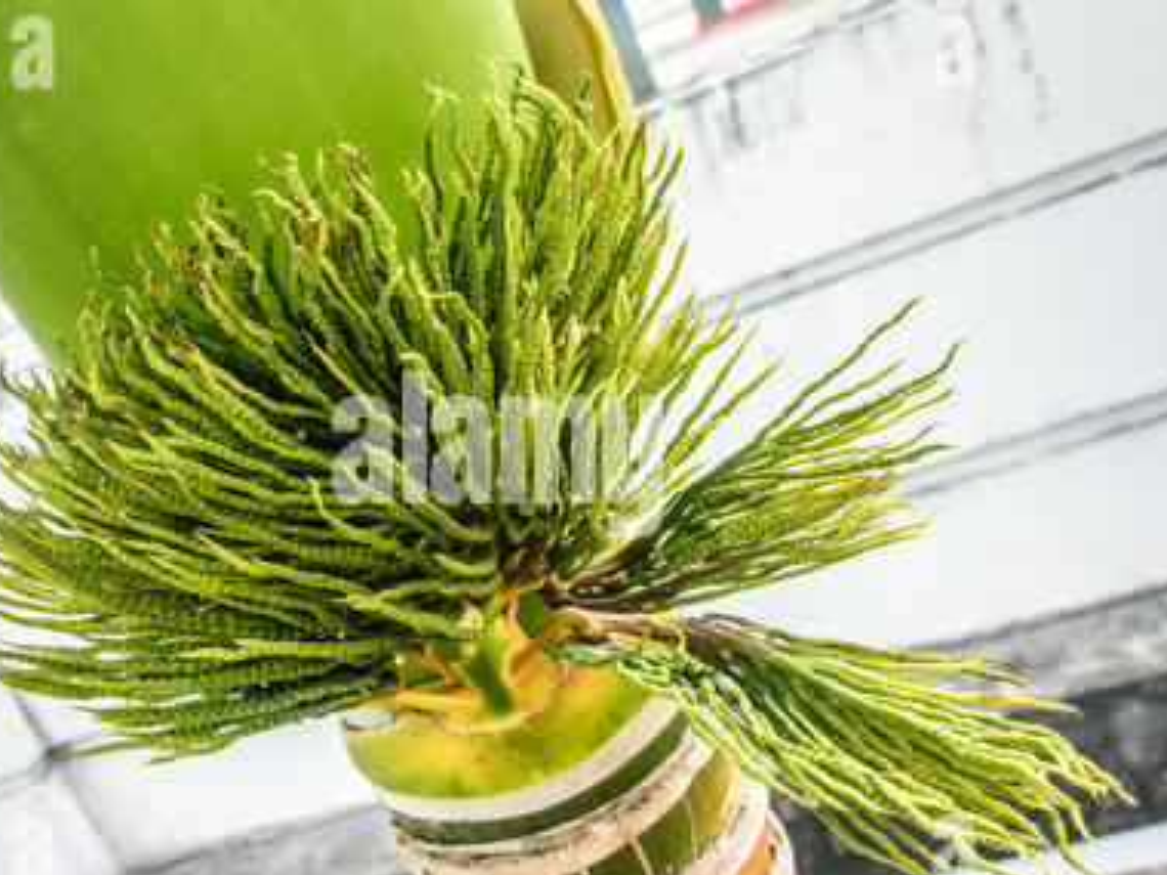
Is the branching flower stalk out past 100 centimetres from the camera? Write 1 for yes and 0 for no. 0
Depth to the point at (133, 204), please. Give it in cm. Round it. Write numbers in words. Sixty-six centimetres.
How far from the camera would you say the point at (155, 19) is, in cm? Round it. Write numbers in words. Sixty-three centimetres.
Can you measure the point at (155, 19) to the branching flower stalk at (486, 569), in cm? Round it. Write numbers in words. Twenty-nine centimetres.
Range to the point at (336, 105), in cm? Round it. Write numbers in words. Sixty-six centimetres.
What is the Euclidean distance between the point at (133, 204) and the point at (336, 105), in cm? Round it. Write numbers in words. Ten centimetres.
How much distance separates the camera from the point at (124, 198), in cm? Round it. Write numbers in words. Sixty-six centimetres.
